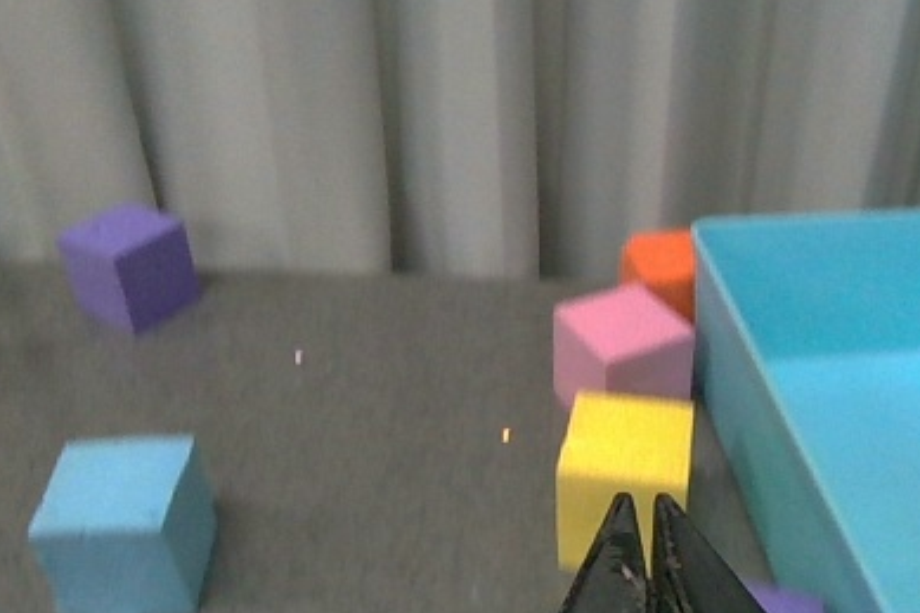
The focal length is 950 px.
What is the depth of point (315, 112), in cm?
64.3
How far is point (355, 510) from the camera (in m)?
0.49
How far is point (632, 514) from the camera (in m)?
0.09
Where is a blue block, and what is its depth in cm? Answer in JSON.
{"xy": [121, 531], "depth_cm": 39.8}
